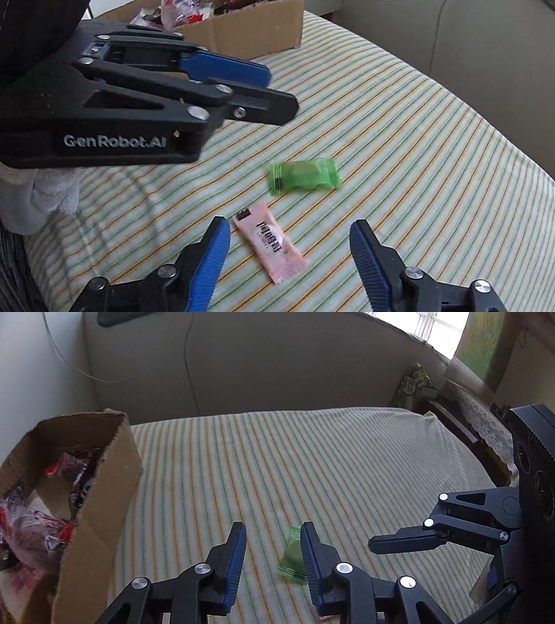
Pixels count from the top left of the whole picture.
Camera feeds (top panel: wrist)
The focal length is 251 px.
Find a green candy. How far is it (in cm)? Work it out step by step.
Pixel: (304, 177)
Endpoints: (266, 179), (338, 173)
Apparent size = √((338 − 266)² + (179 − 173)²) = 72 px
Real size ≈ 4.9 cm
Distance = focal length × real size ÷ apparent size = 251 × 4.9 ÷ 72 = 17.1 cm
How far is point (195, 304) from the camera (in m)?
0.06
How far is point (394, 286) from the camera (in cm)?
6.7
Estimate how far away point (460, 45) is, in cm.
42.5
